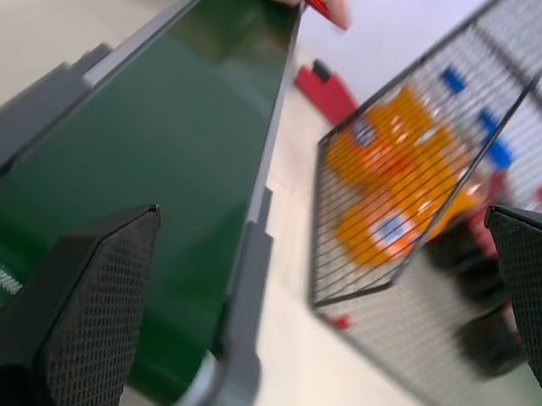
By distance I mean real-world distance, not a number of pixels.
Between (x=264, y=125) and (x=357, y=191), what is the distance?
0.616ft

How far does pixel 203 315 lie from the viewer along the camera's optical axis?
0.15m

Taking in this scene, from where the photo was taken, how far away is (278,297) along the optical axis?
312 millimetres

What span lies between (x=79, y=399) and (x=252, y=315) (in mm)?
101

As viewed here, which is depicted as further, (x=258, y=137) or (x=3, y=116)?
(x=258, y=137)

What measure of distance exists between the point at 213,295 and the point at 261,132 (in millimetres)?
116

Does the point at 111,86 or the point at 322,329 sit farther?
the point at 322,329

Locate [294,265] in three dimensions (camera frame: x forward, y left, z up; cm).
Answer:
(34.7, -1.7, -4.5)

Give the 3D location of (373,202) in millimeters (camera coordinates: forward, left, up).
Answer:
(410, -88, 1)

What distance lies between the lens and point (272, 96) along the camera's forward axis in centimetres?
29.1

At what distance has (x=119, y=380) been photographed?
0.265 feet

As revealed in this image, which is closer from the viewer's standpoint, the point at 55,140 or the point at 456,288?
the point at 55,140

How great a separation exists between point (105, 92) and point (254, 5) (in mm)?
230

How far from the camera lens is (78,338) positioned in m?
0.07

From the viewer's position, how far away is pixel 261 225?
205 mm

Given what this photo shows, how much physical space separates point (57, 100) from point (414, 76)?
1.242 ft

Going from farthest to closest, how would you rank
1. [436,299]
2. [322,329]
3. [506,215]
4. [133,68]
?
[436,299] → [322,329] → [133,68] → [506,215]

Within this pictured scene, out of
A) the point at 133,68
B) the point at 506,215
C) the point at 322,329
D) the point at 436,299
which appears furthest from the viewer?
the point at 436,299

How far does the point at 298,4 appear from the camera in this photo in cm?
45.5

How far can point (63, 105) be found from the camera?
159 millimetres

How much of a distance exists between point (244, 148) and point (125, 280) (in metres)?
0.15

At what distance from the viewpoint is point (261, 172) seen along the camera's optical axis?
8.98 inches

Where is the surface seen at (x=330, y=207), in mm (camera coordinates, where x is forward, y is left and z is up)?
(430, -54, -3)
